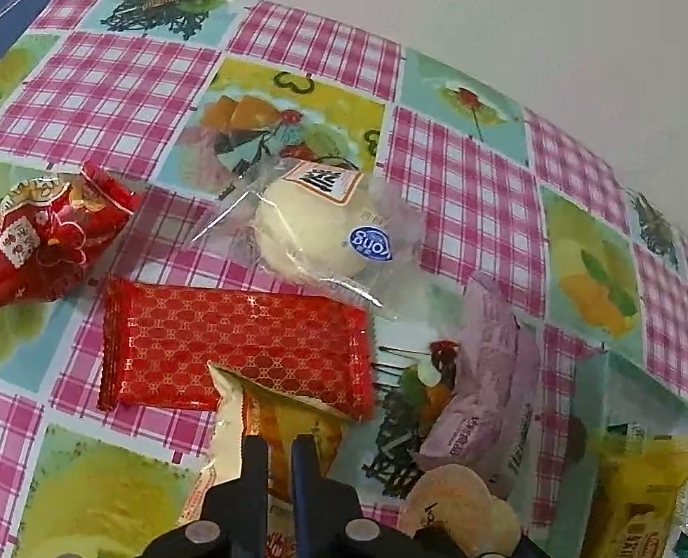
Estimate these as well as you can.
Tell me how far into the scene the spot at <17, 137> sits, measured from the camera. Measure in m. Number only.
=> 0.195
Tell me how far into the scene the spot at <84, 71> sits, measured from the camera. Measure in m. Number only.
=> 0.228
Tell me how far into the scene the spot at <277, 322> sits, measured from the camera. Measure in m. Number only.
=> 0.187
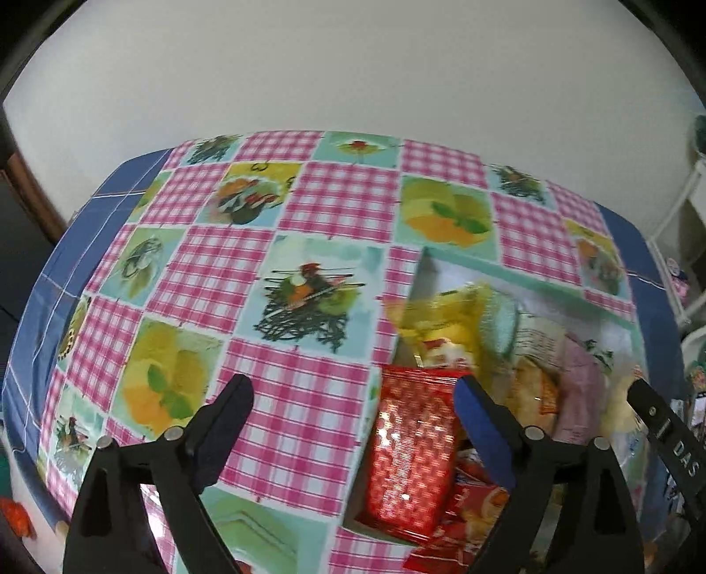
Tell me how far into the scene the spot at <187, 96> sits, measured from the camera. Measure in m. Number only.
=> 0.316
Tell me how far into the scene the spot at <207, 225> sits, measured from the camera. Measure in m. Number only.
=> 0.288
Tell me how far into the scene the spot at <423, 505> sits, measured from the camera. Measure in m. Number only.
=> 0.126
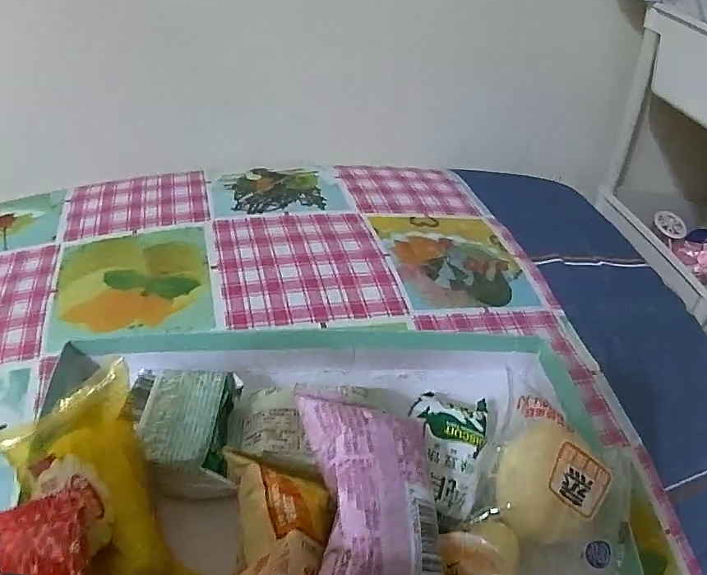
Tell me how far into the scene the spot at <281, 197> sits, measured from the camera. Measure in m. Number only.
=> 0.433
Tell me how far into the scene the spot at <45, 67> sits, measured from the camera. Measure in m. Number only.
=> 0.356
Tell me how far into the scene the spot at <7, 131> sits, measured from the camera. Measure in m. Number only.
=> 0.370
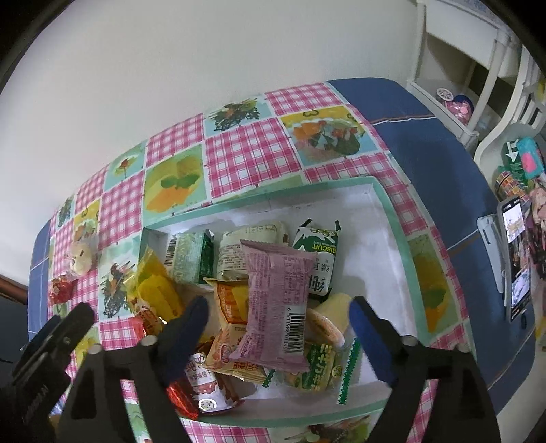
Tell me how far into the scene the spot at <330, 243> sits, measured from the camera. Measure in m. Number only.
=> 0.189
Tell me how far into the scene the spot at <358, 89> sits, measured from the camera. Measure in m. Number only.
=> 0.314
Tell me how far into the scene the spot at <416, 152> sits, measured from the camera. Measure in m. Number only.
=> 0.245
